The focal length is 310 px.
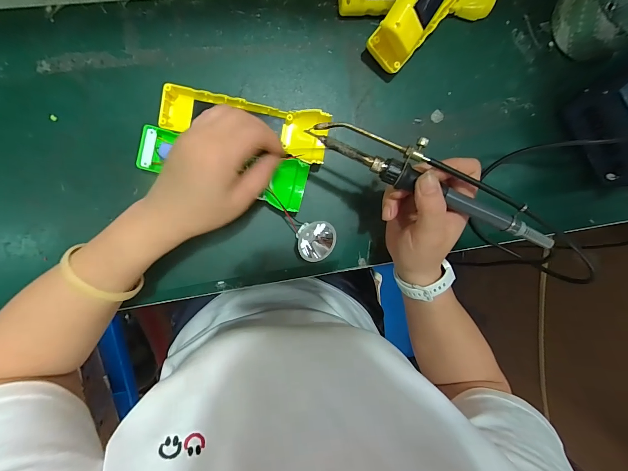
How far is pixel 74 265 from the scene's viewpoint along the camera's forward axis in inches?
9.39

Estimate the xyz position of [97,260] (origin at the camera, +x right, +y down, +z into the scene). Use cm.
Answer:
(-16.7, 2.0, 23.7)

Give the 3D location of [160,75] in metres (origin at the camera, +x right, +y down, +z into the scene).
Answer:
(-0.153, -0.160, 0.310)

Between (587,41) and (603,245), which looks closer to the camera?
(587,41)

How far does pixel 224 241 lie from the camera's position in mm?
335

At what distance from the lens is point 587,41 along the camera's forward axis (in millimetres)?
334

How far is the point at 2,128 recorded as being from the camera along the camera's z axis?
0.972 feet

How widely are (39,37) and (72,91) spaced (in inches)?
2.08

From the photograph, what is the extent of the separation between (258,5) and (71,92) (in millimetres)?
203

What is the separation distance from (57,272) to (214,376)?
0.15 meters

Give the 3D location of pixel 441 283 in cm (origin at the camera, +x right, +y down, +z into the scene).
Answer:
(12.4, 4.8, 29.7)

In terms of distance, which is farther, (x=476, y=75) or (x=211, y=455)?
(x=476, y=75)

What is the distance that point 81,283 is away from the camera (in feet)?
0.77

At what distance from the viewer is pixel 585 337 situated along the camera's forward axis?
24.25 inches

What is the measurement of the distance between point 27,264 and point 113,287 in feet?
0.48

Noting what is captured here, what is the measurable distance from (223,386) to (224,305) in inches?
8.07

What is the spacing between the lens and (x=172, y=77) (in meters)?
0.31

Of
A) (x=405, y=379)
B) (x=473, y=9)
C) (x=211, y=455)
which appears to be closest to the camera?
(x=211, y=455)

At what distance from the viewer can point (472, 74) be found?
35.2cm

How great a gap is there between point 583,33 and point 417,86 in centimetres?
18.2

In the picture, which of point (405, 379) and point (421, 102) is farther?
point (421, 102)

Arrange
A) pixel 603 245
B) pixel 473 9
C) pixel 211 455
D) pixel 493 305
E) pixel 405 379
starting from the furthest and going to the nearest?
pixel 493 305, pixel 603 245, pixel 473 9, pixel 405 379, pixel 211 455

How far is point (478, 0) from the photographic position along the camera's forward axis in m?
0.33
